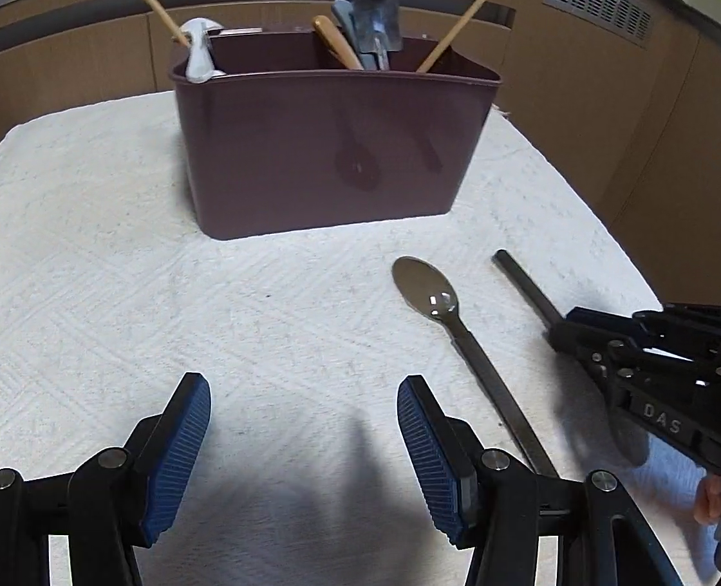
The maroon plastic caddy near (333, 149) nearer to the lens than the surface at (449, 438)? no
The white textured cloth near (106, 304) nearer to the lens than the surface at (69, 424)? no
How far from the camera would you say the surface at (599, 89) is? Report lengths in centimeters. 53 cm
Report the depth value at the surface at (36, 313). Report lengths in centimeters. 17 cm
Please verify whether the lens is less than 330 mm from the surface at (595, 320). yes
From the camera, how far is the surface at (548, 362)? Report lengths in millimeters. 212 mm
